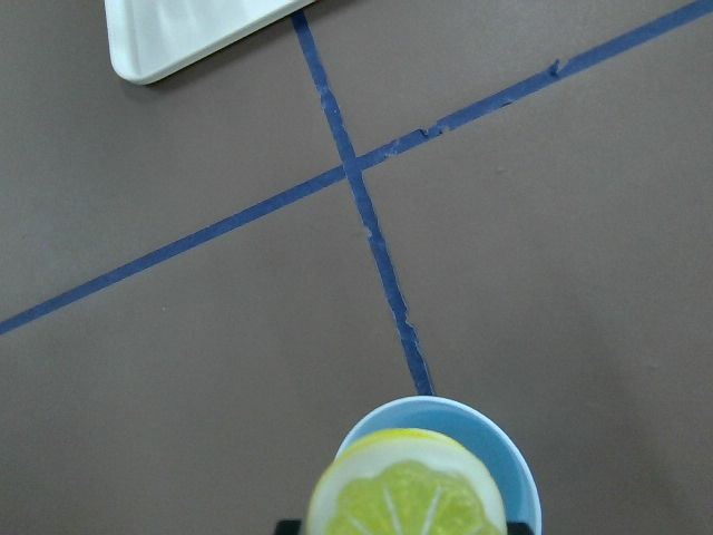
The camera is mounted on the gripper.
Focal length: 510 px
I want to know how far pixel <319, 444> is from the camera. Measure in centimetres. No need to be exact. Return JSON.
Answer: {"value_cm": 29}
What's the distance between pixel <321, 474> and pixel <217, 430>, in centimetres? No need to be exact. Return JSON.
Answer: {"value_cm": 7}
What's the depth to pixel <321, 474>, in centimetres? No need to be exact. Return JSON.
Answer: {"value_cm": 29}
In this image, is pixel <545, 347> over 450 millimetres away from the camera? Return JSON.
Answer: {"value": false}
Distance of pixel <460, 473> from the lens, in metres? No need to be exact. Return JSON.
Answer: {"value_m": 0.13}
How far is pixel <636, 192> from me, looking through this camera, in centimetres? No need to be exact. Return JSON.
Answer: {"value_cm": 27}
